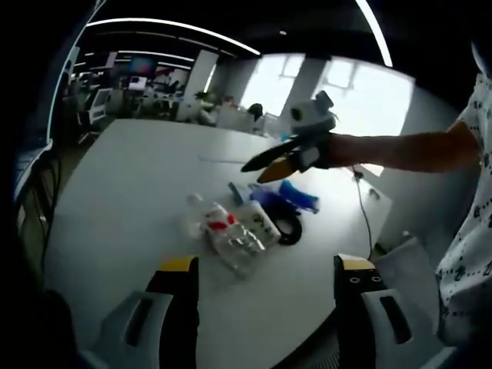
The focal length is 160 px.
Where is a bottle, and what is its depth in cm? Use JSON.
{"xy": [238, 247], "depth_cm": 23.5}
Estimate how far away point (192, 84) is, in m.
4.256
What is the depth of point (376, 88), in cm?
178.8
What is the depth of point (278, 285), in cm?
23.6
